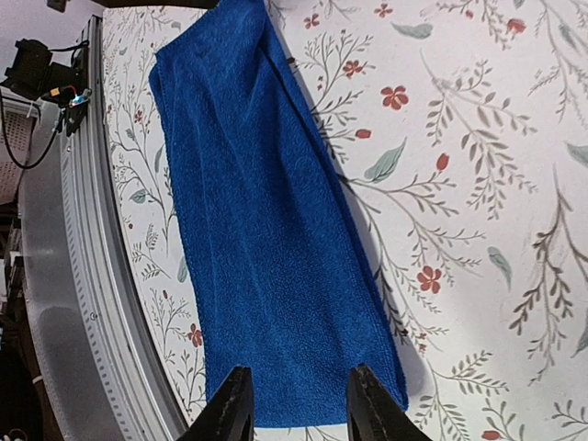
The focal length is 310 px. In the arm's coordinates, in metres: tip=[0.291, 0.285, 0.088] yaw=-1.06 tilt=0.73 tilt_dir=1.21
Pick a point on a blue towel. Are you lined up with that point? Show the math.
Blue towel: at (266, 231)
Where the gripper would land if lowered straight down: (369, 325)
Error right in the picture ≈ -0.059 m
Error up in the picture ≈ 0.055 m
Picture right, in the arm's axes = (cos(yaw), sin(yaw)) = (cos(-1.06), sin(-1.06)) = (0.489, -0.872)
Picture up, in the arm's axes = (-sin(yaw), cos(yaw)) = (0.872, 0.489)
Move = error right × picture right + error up × picture up = -0.059 × (0.489, -0.872) + 0.055 × (0.872, 0.489) = (0.019, 0.078) m
New position = tip + move = (0.291, 0.285) + (0.019, 0.078) = (0.310, 0.363) m
Distance to move = √(0.019² + 0.078²) = 0.080 m
Lined up (within 0.02 m)? 0.080 ≥ 0.02, so no
